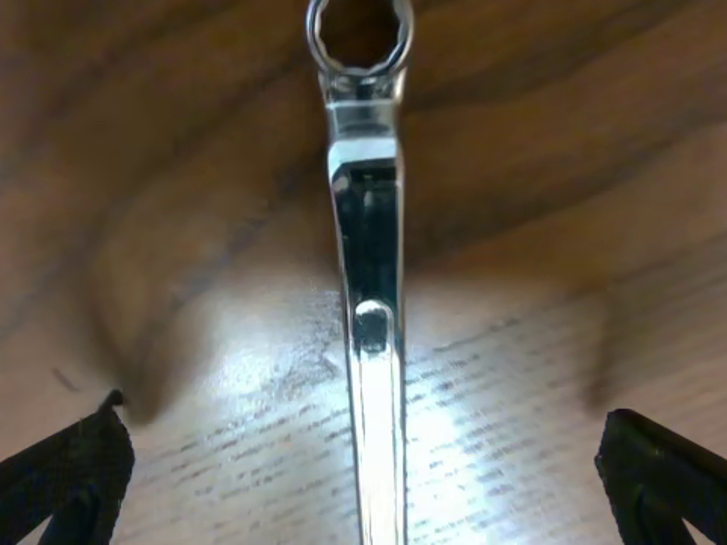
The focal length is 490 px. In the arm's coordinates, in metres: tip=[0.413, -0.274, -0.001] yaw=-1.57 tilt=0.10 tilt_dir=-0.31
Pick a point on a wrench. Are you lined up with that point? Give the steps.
Wrench: at (365, 305)
Going straight down, the gripper lands at: (359, 436)
Error right in the picture ~ 0.001 m
Error up in the picture ~ 0.030 m
Picture right, in the arm's axes = (cos(yaw), sin(yaw)) = (cos(-1.57), sin(-1.57)) = (0.001, -1.000)
Picture up, in the arm's axes = (-sin(yaw), cos(yaw)) = (1.000, 0.001)
Move = error right * picture right + error up * picture up = 0.001 * (0.001, -1.000) + 0.030 * (1.000, 0.001) = (0.030, -0.001) m
New position = tip + move = (0.413, -0.274) + (0.030, -0.001) = (0.443, -0.275) m
Length of the move = sqrt(0.030**2 + (-0.001)**2) = 0.030 m
Lined up (within 0.02 m)? 0.030 >= 0.02, so no
